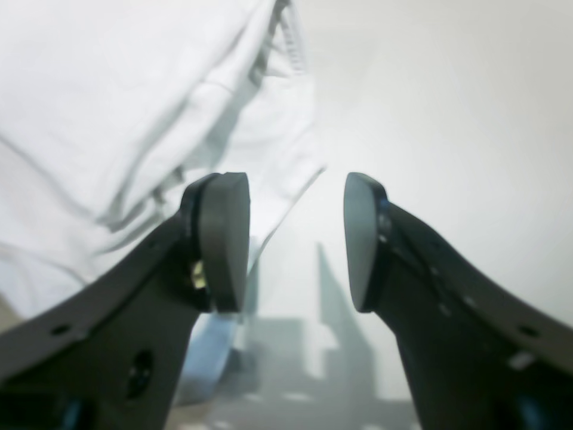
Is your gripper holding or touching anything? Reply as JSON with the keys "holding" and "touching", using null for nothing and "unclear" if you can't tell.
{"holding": null, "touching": "unclear"}

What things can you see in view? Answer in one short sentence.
I can see a crumpled white cloth, a pale, shiny surface and two black gripper fingers.

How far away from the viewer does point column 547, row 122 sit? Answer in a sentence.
The distance from the camera to point column 547, row 122 is 188 millimetres.

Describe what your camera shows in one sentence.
My open black gripper fingers reach in from the bottom of the view over a pale, reflective surface, with a rumpled white piece of fabric lying on the left.

